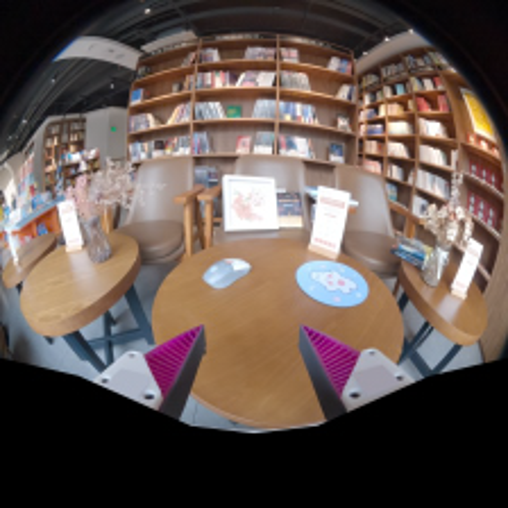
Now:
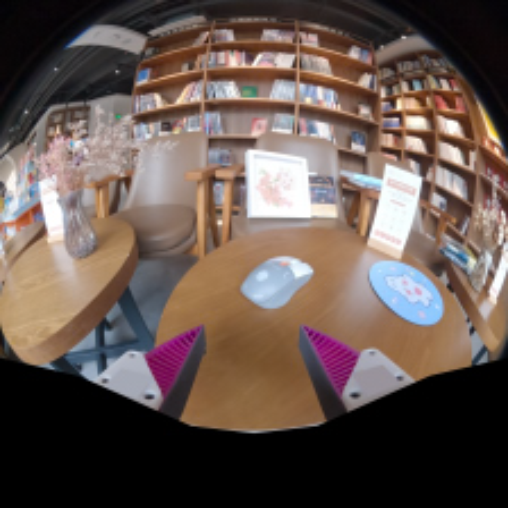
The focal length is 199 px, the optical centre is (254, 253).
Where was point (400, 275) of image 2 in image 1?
[327, 271]
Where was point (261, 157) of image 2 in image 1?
[235, 180]
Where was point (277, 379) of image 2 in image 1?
[214, 323]
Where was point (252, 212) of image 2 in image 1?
[228, 226]
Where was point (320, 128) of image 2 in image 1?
[299, 143]
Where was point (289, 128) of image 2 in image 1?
[269, 145]
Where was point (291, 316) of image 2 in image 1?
[230, 293]
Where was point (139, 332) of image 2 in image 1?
[141, 323]
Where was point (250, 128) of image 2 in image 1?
[235, 145]
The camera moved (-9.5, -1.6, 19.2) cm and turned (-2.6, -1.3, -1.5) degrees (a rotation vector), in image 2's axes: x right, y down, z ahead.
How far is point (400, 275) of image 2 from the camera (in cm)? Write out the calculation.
Same point in image 1: (327, 271)
Lens distortion: too large to triangulate
Estimated depth ≈ 34.0 cm
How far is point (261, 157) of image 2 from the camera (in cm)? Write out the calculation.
Same point in image 1: (235, 180)
Lens distortion: too large to triangulate
Estimated depth ≈ 76.5 cm
